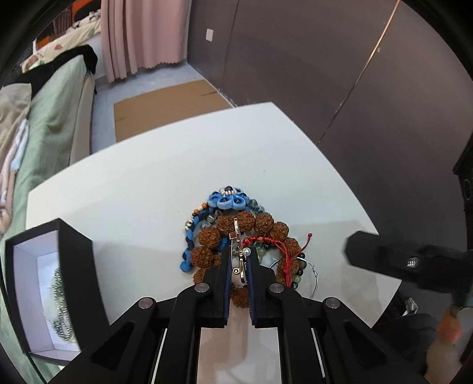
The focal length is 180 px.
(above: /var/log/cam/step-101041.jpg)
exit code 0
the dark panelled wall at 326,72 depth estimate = 18 in.
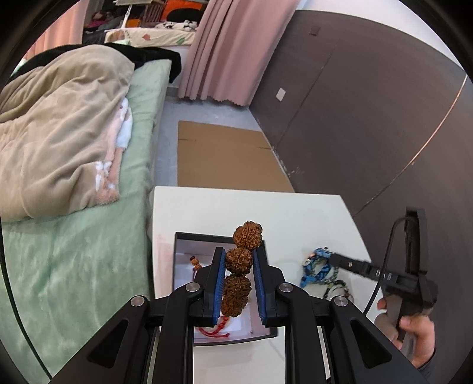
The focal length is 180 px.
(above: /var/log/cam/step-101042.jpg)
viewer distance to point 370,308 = 10 in.
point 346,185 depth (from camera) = 30 in.
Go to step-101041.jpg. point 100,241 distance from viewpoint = 6 in.
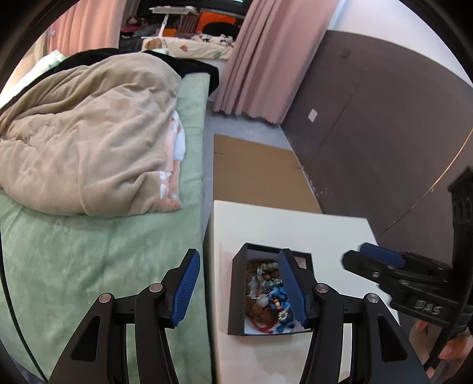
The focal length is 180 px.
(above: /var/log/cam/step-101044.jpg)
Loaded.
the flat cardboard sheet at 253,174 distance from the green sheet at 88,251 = 40 in.
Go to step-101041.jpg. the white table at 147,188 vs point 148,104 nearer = The white table at 147,188.
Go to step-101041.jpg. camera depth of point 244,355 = 4 in.
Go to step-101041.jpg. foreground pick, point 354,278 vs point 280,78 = Point 354,278.
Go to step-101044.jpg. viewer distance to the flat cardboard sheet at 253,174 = 45 in.
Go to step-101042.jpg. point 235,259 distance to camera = 5 in.
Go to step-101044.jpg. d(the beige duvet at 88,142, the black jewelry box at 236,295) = 14 in.
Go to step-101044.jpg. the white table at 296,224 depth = 14 in.
